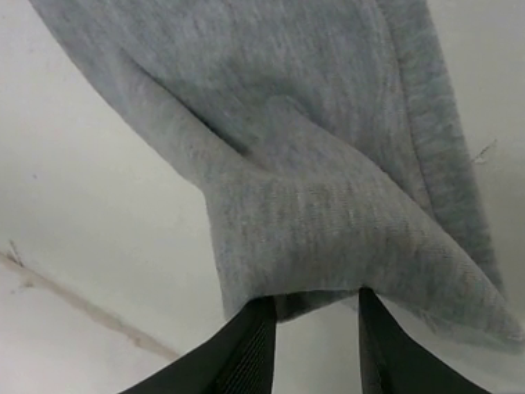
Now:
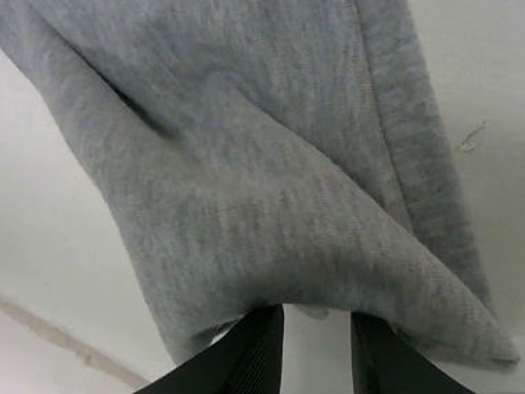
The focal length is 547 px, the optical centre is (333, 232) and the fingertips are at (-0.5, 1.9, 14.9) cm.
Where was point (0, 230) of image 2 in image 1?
[63, 226]
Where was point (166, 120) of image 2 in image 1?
[237, 139]
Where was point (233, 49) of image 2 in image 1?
[292, 80]
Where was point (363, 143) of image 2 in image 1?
[398, 158]
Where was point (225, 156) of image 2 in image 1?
[288, 162]
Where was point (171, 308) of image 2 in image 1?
[241, 273]
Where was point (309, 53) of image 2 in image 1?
[354, 83]
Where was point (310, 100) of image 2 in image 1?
[355, 122]
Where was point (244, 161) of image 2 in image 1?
[307, 164]
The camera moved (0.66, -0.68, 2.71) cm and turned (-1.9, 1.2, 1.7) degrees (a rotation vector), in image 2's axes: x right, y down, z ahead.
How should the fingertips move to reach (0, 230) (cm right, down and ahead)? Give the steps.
In image 1: (63, 226)
Lens distortion: small
Without the rotation = (63, 226) rotated by (1.9, -1.2, -1.7) degrees = (48, 216)
Parallax in x = 48 - 0 = 48 px
Pixels from centre = 48 - 333 = -285 px
Depth = (focal length * move right - pixels from centre * move ahead) / parallax = (547 * 0.66 - (-285) * 2.71) / 48 = (361.02 - (-772.35)) / 48 = 1133.37 / 48 = 23.6 cm
Right of the camera ~ -14.6 cm
Down from the camera ~ -0.1 cm
From the fingertips = (right, down, depth) - fingertips = (-14.6, -0.1, 23.6) - (-0.5, 1.9, 14.9) = (-14.1, -2.0, 8.7) cm
Would closing now pinch that exact spot? no
